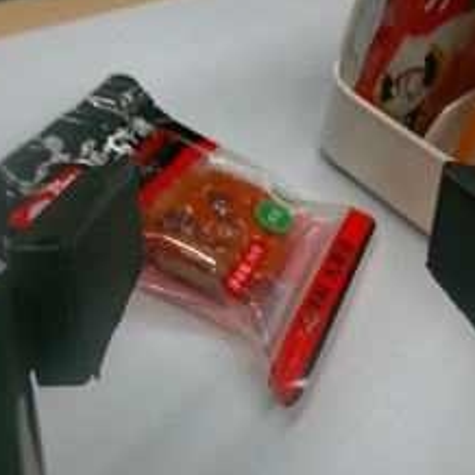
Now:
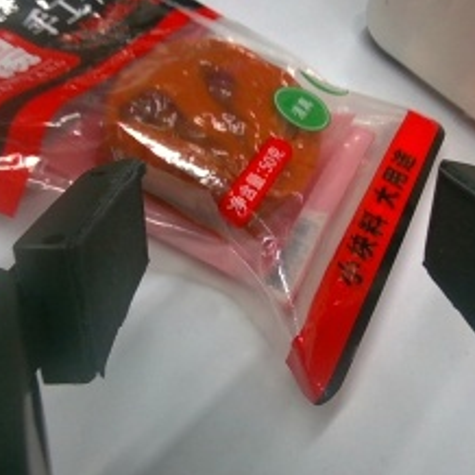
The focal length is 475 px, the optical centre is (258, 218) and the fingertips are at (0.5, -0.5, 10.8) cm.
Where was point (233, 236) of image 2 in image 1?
[232, 304]
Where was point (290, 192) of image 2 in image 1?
[267, 275]
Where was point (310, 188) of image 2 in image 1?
[281, 270]
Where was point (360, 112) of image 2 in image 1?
[316, 212]
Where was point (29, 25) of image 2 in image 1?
[90, 163]
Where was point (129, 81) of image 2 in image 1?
[161, 204]
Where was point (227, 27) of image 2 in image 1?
[223, 155]
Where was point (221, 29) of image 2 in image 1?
[218, 157]
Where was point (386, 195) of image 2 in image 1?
[332, 271]
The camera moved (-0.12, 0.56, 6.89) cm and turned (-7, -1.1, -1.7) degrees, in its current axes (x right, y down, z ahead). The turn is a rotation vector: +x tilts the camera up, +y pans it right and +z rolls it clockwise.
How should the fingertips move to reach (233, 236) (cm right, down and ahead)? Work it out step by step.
In image 1: (232, 304)
Lens distortion: small
With the camera's turn undone = (232, 304) rotated by (7, 1.1, 1.7) degrees = (240, 244)
Disparity in y = 244 - 236 = 8 px, too small to triangulate
Depth by eye ≈ 11.1 cm
Right of the camera = (x - centre x) × depth / focal length = (233 - 258) × 11.1 / 475 = -0.6 cm
Down from the camera = (y - centre y) × depth / focal length = (236 - 218) × 11.1 / 475 = 0.4 cm
Offset = (right, down, depth) - fingertips = (-0.6, 0.4, 11.1) - (0.5, -0.5, 10.8) = (-1.1, 0.9, 0.3) cm
Is that point where the fingertips would close? yes
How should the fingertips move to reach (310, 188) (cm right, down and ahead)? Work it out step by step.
In image 1: (281, 270)
Lens distortion: small
With the camera's turn undone = (281, 270) rotated by (7, 1.1, 1.7) degrees = (289, 213)
Disparity in y = 213 - 188 = 25 px
Pixels from centre = 213 - 218 = -5 px
Depth = (focal length × move down - pixels from centre × move ahead) / disparity = (475 × 0.56 - (-5) × 6.89) / 25 = (266 - (-34.45)) / 25 = 300.45 / 25 = 12.0 cm
Right of the camera = (x - centre x) × depth / focal length = (310 - 258) × 12.0 / 475 = 1.3 cm
Down from the camera = (y - centre y) × depth / focal length = (188 - 218) × 12.0 / 475 = -0.8 cm
Offset = (right, down, depth) - fingertips = (1.3, -0.8, 12.0) - (0.5, -0.5, 10.8) = (0.8, -0.3, 1.2) cm
Is that point where the fingertips would close? maybe
